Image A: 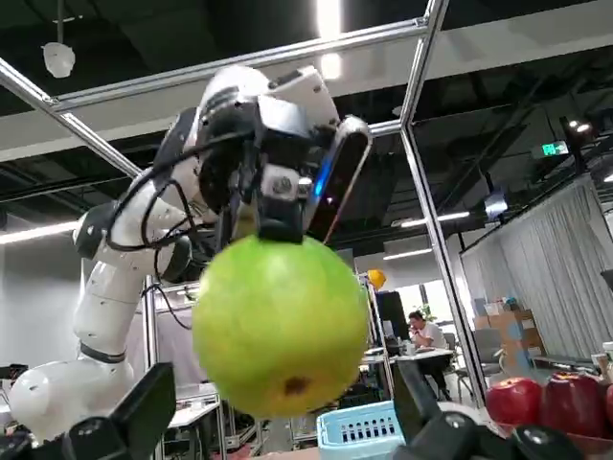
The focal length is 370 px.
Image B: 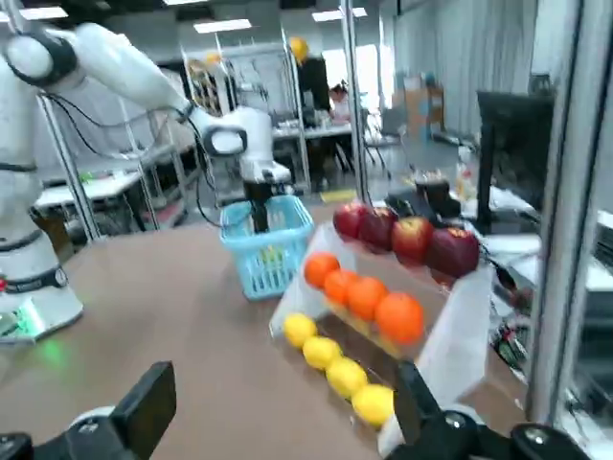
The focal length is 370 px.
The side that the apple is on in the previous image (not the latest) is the right.
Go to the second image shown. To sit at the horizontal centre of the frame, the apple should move left.
